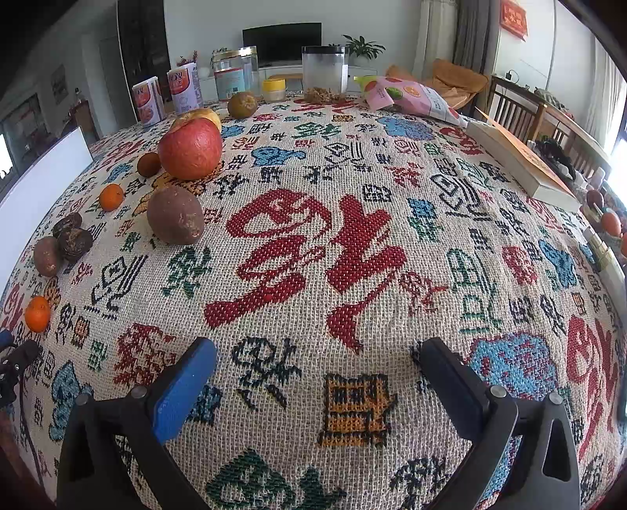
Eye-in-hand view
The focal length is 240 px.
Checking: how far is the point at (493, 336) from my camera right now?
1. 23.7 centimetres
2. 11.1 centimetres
2
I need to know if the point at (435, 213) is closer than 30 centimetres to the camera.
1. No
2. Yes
2
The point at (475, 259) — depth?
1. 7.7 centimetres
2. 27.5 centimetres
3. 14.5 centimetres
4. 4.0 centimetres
3
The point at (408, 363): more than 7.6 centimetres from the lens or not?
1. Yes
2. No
1
